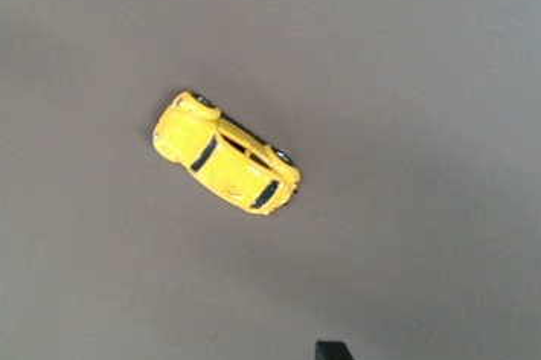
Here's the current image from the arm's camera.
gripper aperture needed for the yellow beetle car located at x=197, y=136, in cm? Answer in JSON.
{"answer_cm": 5}
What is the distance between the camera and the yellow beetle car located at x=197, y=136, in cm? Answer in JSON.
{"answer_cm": 39}
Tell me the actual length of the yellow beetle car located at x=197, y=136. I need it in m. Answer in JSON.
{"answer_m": 0.10}
